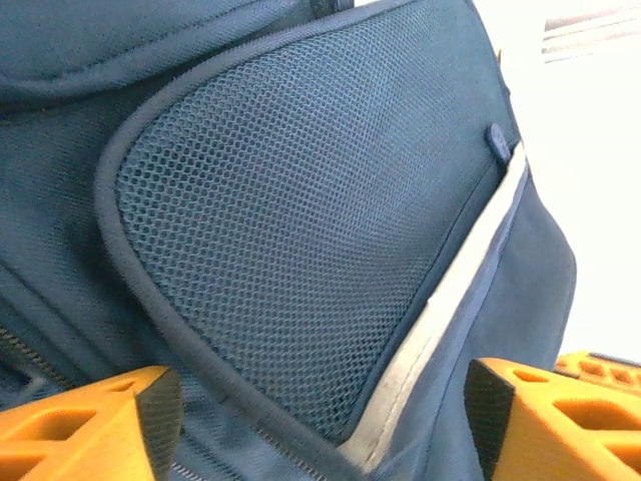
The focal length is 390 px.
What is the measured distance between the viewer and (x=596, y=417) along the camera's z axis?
7.0 cm

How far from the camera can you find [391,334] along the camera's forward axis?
0.390ft

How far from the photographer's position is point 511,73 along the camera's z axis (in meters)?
0.51

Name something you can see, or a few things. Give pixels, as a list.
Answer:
- mesh side pocket (300, 200)

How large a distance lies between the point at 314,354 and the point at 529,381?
0.164ft

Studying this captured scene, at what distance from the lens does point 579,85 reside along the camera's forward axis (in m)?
0.71

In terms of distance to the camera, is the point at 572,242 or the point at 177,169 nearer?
the point at 177,169

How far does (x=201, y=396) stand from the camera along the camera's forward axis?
0.342 feet

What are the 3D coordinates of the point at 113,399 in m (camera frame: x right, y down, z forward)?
(-0.038, 0.030, 0.074)

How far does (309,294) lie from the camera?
107 millimetres

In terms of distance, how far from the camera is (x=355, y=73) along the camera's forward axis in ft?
0.40

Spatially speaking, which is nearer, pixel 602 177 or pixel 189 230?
pixel 189 230

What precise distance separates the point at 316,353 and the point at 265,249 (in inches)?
1.21

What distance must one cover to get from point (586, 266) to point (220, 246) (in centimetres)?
70.3

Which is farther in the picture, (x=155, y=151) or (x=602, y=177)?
(x=602, y=177)

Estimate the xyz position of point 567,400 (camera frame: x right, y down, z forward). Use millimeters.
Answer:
(45, 29, 70)

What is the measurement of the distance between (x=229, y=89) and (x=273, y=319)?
0.189ft

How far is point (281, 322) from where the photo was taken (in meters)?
0.10
